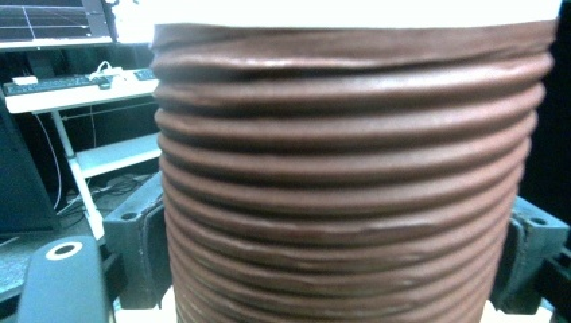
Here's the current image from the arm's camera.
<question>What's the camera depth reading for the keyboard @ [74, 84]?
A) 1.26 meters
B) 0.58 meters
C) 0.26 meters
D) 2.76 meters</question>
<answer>A</answer>
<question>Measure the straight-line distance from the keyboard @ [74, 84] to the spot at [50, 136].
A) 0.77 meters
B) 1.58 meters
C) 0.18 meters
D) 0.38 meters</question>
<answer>D</answer>
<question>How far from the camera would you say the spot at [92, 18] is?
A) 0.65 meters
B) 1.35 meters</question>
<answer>B</answer>
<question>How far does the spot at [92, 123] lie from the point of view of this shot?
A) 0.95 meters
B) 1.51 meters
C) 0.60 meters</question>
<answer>B</answer>
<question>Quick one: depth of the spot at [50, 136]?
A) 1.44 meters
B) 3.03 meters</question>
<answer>A</answer>
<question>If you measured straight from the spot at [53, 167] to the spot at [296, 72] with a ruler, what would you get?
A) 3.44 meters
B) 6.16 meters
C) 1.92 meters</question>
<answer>C</answer>
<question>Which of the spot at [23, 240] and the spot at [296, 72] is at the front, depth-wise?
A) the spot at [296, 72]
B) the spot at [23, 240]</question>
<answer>A</answer>
